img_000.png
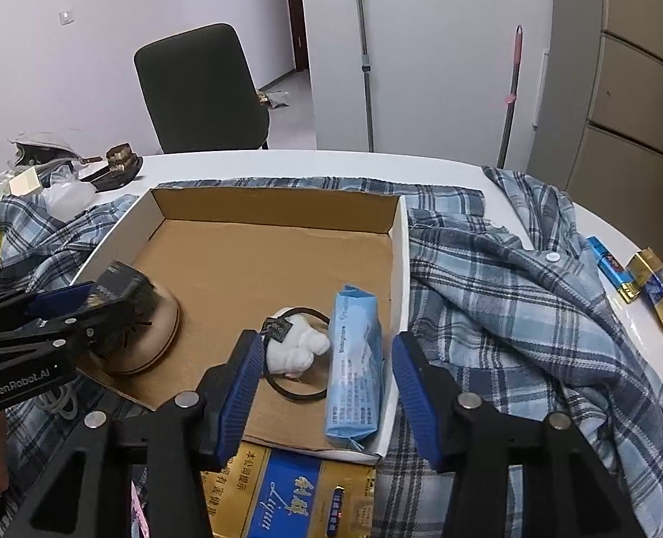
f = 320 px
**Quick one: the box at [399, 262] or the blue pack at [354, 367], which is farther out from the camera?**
box

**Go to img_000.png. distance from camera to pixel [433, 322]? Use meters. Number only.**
0.200

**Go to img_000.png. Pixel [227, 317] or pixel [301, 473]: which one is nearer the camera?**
pixel [301, 473]

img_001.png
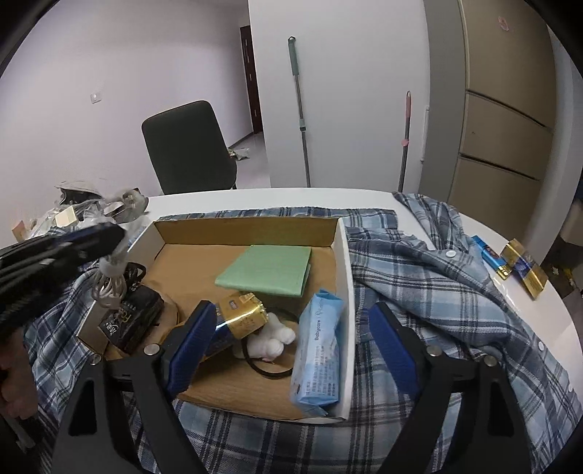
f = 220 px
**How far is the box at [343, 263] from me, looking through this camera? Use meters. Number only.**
0.185

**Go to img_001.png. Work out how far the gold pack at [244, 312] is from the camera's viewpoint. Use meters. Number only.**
0.143

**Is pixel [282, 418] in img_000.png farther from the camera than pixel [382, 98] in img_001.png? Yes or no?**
No.

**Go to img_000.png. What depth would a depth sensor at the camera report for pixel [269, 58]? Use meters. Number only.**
2.916

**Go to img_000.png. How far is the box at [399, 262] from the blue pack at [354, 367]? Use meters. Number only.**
0.084

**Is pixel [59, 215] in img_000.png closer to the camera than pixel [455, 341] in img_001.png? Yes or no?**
No.

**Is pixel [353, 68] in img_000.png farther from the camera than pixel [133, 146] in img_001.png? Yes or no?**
No.

